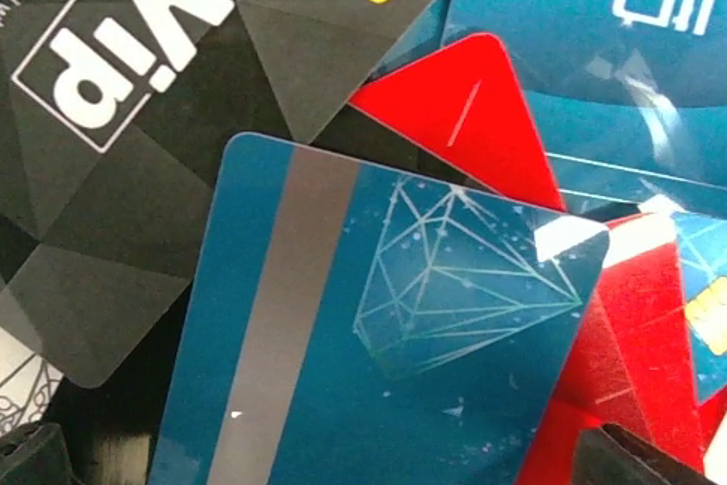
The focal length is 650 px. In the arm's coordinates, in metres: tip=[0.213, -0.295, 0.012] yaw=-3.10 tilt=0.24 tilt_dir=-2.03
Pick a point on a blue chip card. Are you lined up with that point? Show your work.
Blue chip card: at (394, 286)
Where the gripper would land: (323, 458)
Gap right in the image ≈ 0.010 m
Gap up in the image ≈ 0.027 m
Image right, in the arm's axes = (cos(yaw), sin(yaw)) = (cos(-3.10), sin(-3.10)) = (-0.999, -0.042)
Image up, in the arm's axes = (-sin(yaw), cos(yaw)) = (0.042, -0.999)
Move = gap right × image right + gap up × image up = 0.010 × (-0.999, -0.042) + 0.027 × (0.042, -0.999) = (-0.009, -0.027) m
Goal = tip + move = (0.213, -0.295) + (-0.009, -0.027) = (0.204, -0.322) m
Length of the move = √((-0.009)² + (-0.027)²) = 0.028 m
Lined up (within 0.02 m)? 0.028 ≥ 0.02, so no
